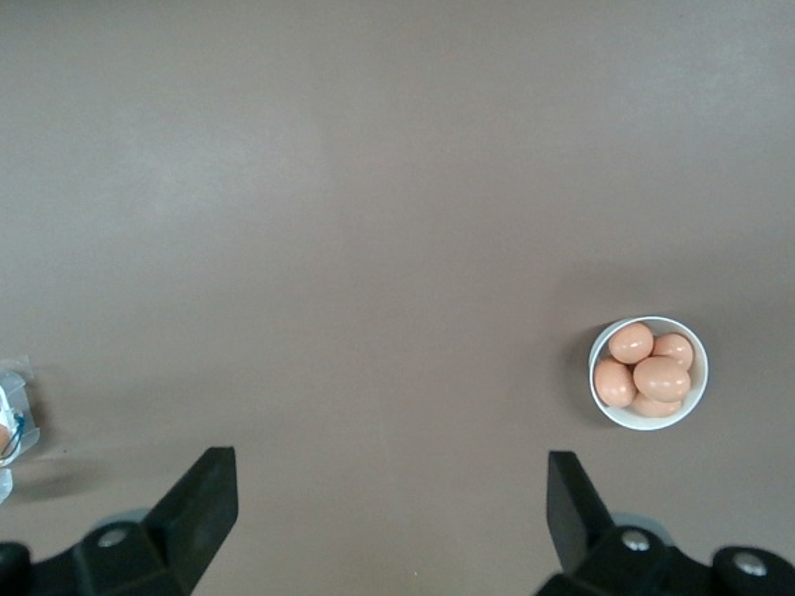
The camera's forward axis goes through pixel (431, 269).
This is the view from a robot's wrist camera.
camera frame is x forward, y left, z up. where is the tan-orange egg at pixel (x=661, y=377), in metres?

[0.501, -0.219, -0.103]

